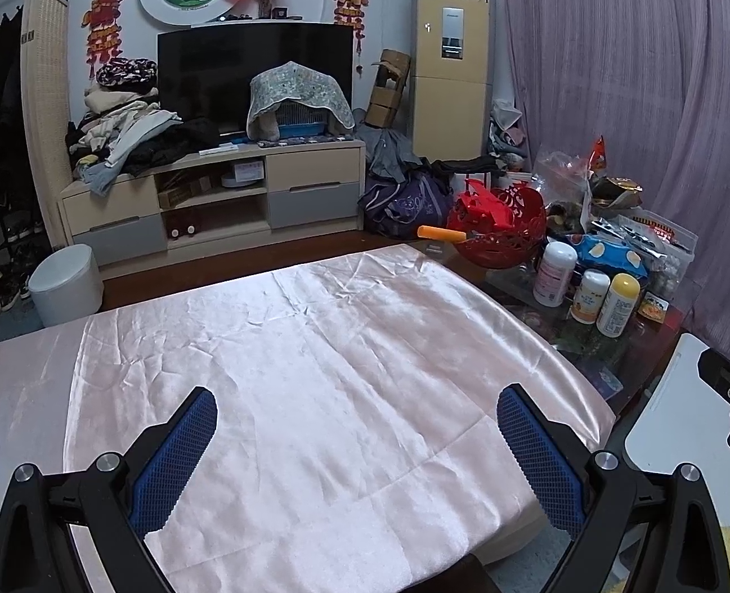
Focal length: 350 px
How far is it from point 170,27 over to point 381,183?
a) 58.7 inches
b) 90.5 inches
a
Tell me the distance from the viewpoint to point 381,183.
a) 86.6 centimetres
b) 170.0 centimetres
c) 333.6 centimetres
b
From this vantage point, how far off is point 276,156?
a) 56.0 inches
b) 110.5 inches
a
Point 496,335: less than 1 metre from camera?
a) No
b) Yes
b
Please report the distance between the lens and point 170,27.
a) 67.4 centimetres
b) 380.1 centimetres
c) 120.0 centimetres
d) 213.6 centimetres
c
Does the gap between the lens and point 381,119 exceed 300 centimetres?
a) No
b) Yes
a
